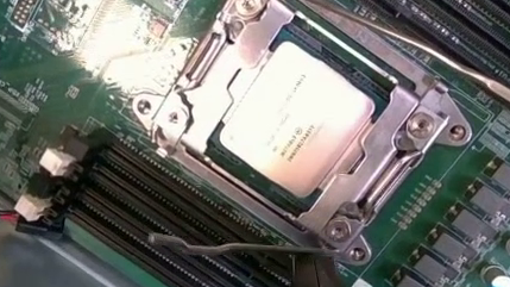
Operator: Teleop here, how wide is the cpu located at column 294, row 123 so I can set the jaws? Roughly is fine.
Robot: 4 cm
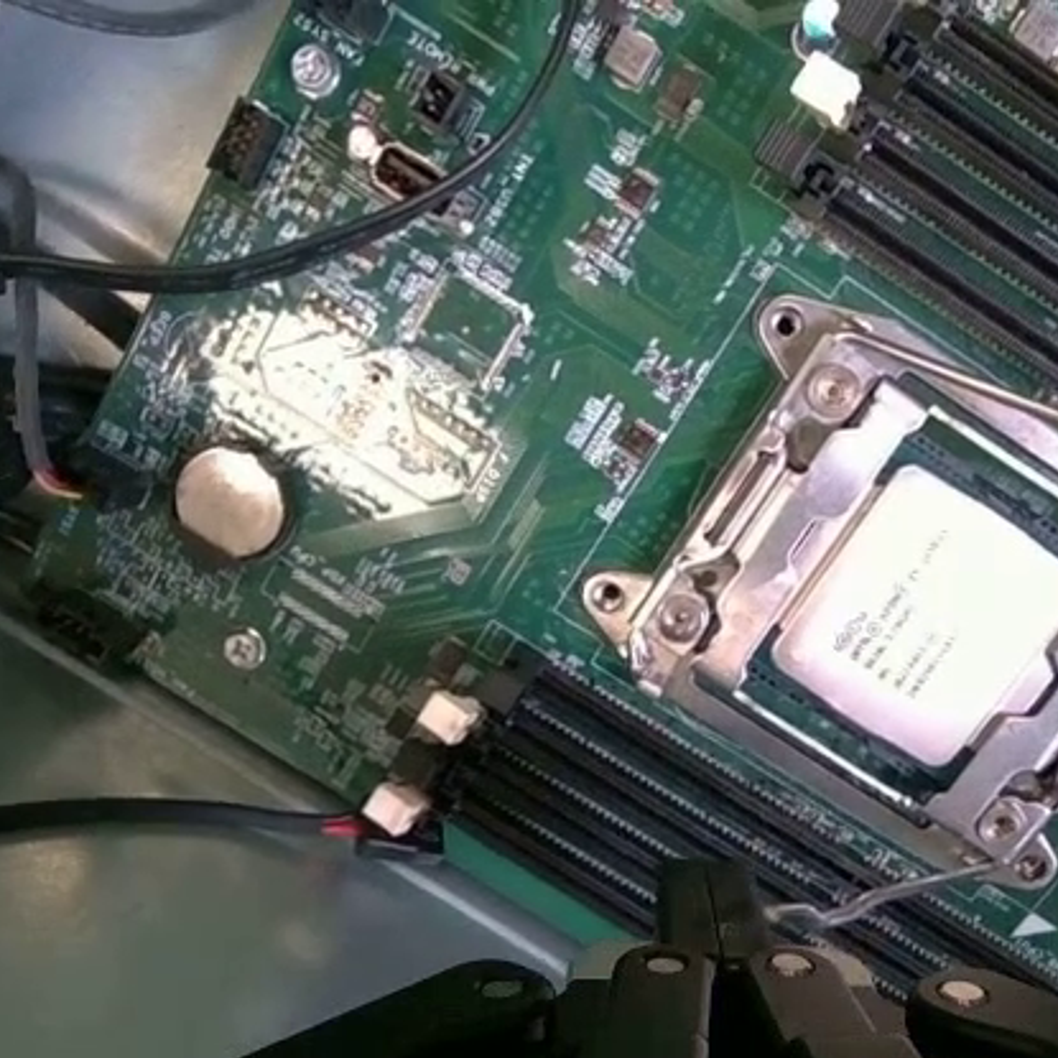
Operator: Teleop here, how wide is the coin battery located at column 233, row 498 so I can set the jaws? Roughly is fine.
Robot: 2 cm
